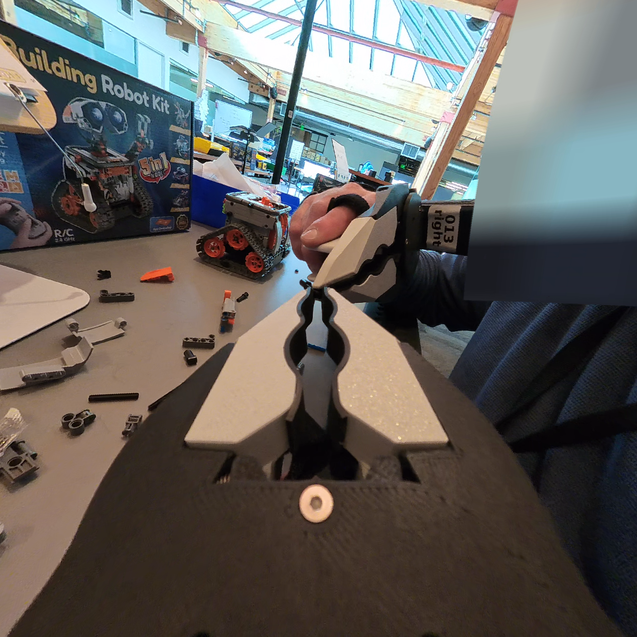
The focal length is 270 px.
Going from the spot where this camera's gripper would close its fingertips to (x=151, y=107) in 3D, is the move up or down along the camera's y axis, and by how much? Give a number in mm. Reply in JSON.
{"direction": "up", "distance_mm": 306}

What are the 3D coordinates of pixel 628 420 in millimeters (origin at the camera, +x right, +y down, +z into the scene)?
(171, 56, 148)

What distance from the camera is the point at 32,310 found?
0.836ft

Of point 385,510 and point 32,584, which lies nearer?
point 385,510

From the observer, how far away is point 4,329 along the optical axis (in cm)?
22.8

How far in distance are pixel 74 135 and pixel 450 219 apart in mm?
460

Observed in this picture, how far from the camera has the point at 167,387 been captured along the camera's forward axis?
9.14 inches

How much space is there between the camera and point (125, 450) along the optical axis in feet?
0.204

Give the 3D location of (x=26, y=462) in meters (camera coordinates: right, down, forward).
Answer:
(-0.168, 0.083, 0.154)

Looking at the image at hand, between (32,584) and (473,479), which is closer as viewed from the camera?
(473,479)

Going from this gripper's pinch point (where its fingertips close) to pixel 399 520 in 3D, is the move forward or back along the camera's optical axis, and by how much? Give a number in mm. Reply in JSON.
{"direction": "back", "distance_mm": 105}

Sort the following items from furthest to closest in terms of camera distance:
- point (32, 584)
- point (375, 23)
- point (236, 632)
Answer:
1. point (375, 23)
2. point (32, 584)
3. point (236, 632)

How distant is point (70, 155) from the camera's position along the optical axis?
341mm

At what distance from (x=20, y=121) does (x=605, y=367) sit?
0.479 meters

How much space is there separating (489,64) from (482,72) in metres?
0.079

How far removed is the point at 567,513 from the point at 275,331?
7.76 inches

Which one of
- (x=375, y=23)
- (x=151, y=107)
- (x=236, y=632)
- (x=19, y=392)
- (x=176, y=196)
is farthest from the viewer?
(x=375, y=23)

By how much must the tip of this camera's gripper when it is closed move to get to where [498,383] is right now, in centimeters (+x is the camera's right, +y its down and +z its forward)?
(15.2, 7.0, 7.4)

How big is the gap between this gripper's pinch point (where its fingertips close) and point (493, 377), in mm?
185

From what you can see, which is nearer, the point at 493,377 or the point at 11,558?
the point at 11,558

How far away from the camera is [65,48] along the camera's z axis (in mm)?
303

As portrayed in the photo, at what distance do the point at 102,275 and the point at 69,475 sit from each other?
0.261 metres

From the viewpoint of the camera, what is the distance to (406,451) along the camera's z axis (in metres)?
0.062

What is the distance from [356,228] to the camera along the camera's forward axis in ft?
0.561

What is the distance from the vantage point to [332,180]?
1.917 meters

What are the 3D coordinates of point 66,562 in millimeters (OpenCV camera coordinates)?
(-43, 42, 45)

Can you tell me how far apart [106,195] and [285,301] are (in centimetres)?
30.5
